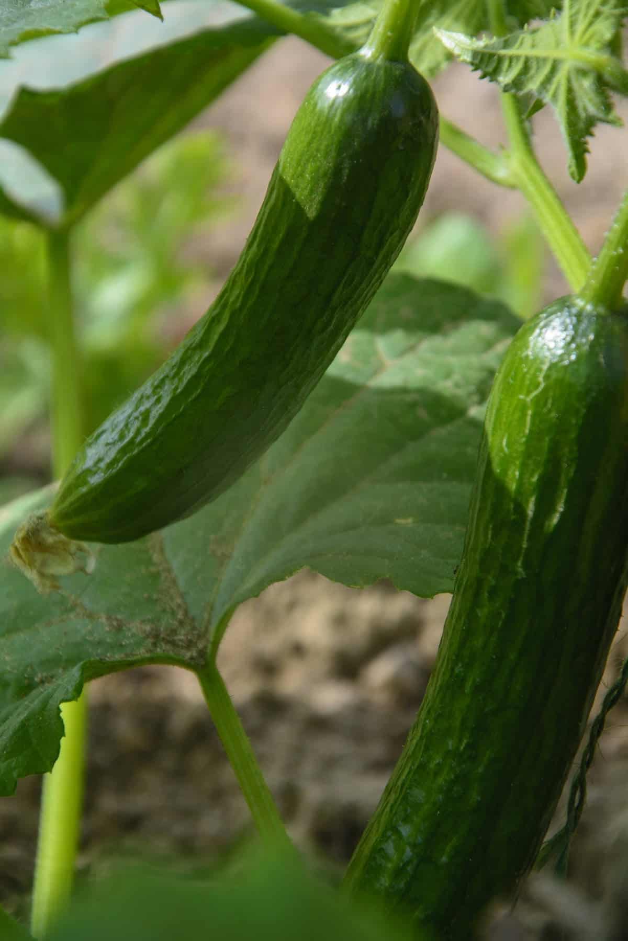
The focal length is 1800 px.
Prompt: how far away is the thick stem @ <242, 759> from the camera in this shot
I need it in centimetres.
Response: 47.8 cm from the camera.

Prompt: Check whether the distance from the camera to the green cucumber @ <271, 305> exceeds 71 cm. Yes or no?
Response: no

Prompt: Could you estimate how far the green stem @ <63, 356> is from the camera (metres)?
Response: 0.638 m, roughly.

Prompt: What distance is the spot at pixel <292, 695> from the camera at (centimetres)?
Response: Approximately 73.1 cm.

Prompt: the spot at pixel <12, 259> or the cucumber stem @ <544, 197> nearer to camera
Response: The cucumber stem @ <544, 197> is closer.

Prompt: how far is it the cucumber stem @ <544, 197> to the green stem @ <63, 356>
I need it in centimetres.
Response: Straight line: 21.6 cm.

